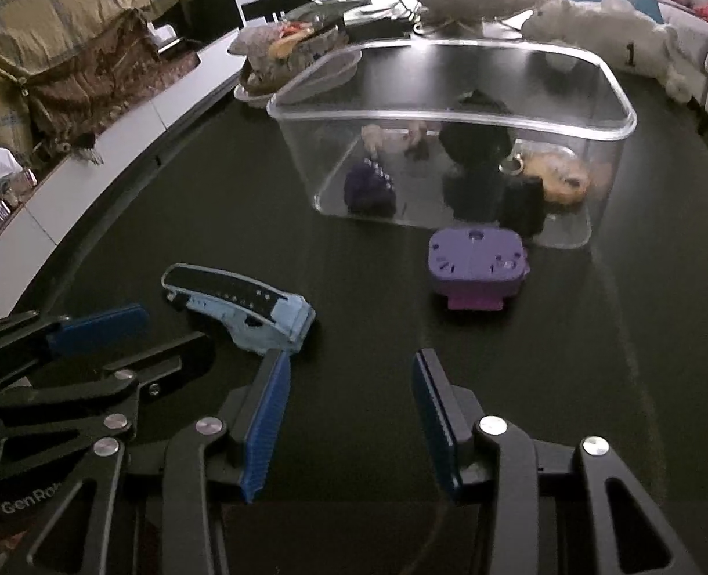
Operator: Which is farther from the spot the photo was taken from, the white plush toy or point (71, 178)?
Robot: point (71, 178)
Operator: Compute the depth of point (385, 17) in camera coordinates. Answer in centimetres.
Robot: 53.9
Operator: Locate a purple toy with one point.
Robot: (477, 266)
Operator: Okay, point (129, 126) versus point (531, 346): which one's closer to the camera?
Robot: point (531, 346)
